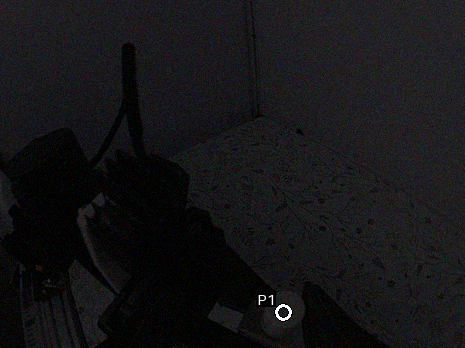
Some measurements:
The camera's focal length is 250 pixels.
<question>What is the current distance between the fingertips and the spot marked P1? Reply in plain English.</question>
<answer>I'd put it at 0.9 inches.</answer>
